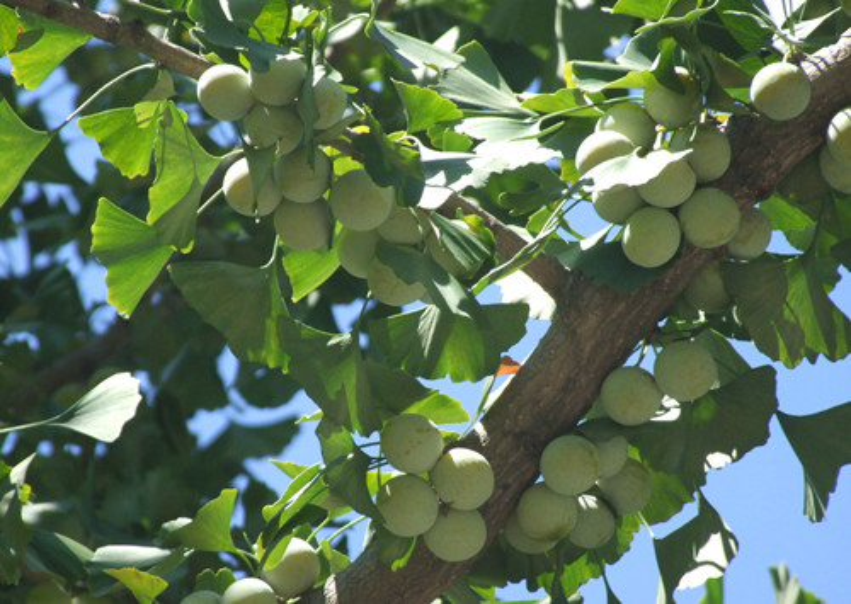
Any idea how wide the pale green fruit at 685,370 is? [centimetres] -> approx. 2.4 centimetres
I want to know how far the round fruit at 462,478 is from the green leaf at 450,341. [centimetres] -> approx. 5.9 centimetres
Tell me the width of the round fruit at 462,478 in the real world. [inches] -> approx. 1.0 inches
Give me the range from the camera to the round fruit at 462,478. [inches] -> approx. 27.8 inches
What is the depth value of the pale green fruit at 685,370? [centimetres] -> approx. 71.8 centimetres
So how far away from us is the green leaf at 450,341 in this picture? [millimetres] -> approx. 731 millimetres
